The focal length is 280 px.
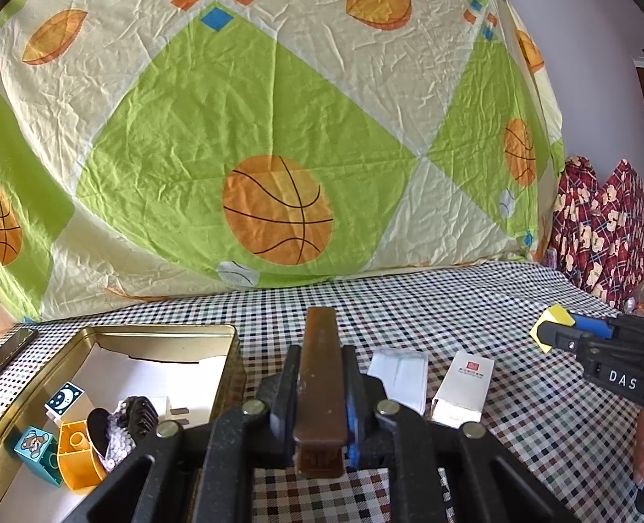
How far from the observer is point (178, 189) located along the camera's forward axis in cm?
32.7

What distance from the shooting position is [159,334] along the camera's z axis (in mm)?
235

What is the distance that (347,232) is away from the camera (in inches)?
16.39

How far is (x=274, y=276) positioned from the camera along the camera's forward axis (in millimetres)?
417

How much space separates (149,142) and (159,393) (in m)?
0.304

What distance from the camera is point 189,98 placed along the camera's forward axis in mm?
293

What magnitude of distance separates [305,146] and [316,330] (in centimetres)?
30.7

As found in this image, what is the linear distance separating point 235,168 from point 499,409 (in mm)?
399

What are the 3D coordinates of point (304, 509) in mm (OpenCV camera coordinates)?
(-10, 147, 118)

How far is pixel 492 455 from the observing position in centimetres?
4.9

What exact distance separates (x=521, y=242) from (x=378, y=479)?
618 millimetres

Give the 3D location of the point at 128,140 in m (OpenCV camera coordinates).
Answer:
(-0.256, -0.168, 0.283)

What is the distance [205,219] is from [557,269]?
33.52 inches

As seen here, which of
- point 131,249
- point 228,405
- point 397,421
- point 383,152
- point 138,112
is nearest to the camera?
point 397,421

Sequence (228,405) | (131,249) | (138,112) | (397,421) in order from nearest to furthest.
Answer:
1. (397,421)
2. (228,405)
3. (138,112)
4. (131,249)

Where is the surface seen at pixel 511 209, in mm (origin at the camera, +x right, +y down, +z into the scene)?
(416, -123, 509)

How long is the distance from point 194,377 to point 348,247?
28.4 cm

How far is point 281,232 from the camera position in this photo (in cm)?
38.5

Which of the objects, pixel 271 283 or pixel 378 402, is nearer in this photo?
pixel 378 402

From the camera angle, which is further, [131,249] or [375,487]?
[131,249]

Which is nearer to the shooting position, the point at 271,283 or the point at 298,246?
the point at 298,246

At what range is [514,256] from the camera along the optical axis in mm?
541

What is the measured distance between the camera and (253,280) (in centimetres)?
41.8
